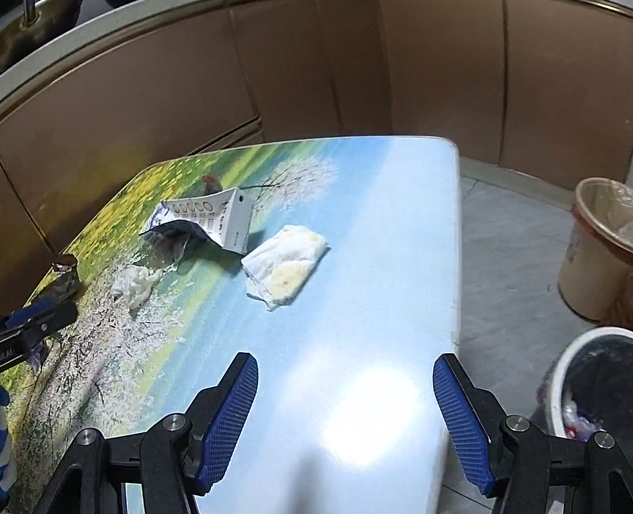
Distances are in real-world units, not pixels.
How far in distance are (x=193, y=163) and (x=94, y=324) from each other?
0.330 m

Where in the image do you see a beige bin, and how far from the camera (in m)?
[604, 245], 0.444 m

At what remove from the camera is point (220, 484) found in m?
0.144

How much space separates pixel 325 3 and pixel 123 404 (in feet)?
3.321

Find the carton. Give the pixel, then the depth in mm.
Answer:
(214, 224), 279 mm

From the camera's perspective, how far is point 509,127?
853 mm

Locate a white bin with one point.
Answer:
[614,401]

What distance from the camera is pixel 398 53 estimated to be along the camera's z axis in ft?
3.121

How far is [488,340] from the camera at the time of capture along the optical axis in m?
0.631

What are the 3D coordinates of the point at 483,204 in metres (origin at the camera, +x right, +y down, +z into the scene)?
(0.561, -0.187, 0.974)

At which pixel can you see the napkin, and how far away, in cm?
(287, 266), 24.9 cm

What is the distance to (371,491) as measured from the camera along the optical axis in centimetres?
12.8

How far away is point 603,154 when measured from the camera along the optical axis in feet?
2.127

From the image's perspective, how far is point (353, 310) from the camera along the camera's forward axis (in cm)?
21.7

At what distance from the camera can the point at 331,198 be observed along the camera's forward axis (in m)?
0.324

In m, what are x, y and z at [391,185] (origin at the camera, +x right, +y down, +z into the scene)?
(0.076, -0.073, 0.317)

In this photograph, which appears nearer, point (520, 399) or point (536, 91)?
point (520, 399)

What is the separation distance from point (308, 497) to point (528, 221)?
1.039 m

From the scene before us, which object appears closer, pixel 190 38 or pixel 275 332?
pixel 275 332

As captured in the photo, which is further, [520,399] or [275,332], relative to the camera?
[520,399]

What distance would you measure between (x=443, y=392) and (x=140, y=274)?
28.1 cm
